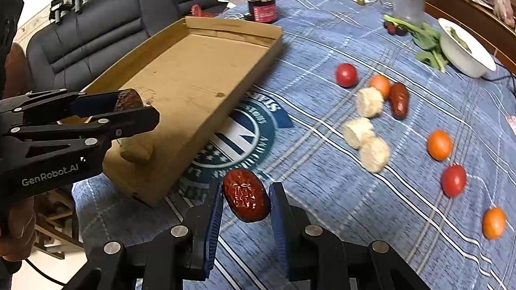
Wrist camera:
Which direction, right or left, is a sideways-moving arm going if it passes over the white chunk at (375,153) before the shiny red date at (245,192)?
Answer:
left
Would it be accurate to say the shiny red date is farther from the camera than the white chunk?
Answer:
no
If someone who confuses left with right were asked to point at the object on the right here, which would they point at, the shiny red date or the white chunk?
Answer:
the shiny red date
If the shiny red date were perfectly sharp in this shot, would any blur on the white chunk come from it being behind the focus or in front of the focus?
Answer:
behind the focus
